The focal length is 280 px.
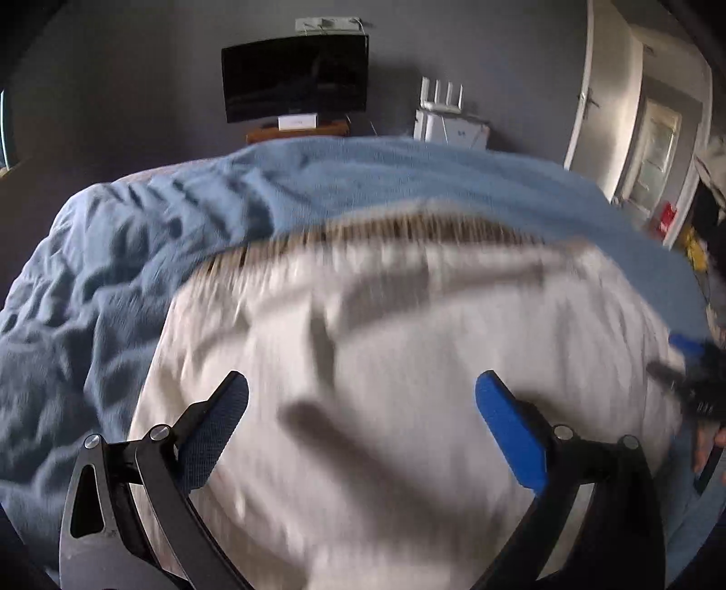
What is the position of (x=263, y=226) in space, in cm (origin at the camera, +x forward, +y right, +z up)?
(35.0, -13.3, 9.4)

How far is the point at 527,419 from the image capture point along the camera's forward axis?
0.071 metres

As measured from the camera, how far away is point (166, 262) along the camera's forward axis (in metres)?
0.281

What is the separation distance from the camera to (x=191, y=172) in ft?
1.510

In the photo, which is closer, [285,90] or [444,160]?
[444,160]

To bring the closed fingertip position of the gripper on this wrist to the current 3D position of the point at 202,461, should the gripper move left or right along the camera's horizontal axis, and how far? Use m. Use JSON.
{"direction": "left", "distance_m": 0.050}

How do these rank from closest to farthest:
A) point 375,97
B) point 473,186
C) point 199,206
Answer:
point 199,206 → point 473,186 → point 375,97

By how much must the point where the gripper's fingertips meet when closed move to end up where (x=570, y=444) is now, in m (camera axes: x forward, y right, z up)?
(-0.076, 0.060, -0.008)

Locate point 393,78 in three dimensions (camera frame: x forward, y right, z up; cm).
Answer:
(115.6, 16.8, 117.7)

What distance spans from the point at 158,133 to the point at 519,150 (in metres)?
2.248

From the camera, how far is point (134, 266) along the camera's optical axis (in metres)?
0.286

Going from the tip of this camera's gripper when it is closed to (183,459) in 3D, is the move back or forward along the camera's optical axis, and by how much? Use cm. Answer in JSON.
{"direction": "back", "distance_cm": 7.3}

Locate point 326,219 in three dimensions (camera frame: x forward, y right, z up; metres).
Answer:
(0.365, -0.048, 0.104)

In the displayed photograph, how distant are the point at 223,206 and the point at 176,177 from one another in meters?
0.222

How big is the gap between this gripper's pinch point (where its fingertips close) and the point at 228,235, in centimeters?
28.2

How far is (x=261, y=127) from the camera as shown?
1.212 m

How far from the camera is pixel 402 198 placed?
42.7cm

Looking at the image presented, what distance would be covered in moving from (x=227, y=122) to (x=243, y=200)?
4.199ft

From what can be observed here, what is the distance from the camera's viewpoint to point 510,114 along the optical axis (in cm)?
125.2

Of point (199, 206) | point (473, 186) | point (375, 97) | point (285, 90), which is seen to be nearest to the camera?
point (199, 206)

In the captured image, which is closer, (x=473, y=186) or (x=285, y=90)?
(x=473, y=186)

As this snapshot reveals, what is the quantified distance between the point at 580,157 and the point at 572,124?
0.758 ft

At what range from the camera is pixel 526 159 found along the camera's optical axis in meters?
0.560

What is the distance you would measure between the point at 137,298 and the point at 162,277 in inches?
1.61

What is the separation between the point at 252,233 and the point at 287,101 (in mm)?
1185

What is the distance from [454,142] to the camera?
1.259 m
